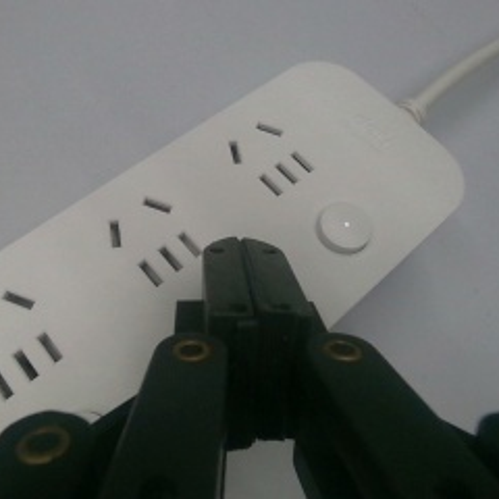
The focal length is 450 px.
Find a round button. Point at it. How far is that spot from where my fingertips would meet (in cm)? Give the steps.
Where the fingertips would meet: at (224, 275), depth ≈ 11.2 cm
Round button: at (344, 225), depth ≈ 12.1 cm
Forward = object depth - fingertip depth = 12.1 - 11.2 = 0.9 cm
Right of the fingertips ≈ 3.3 cm
Down from the fingertips ≈ -1.3 cm
Total distance = √(forward² + right² + down²) = √(0.9² + 3.3² + (-1.3)²) = 3.7 cm
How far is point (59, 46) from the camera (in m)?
0.186
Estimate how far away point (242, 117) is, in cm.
13.7
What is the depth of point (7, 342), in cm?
10.4
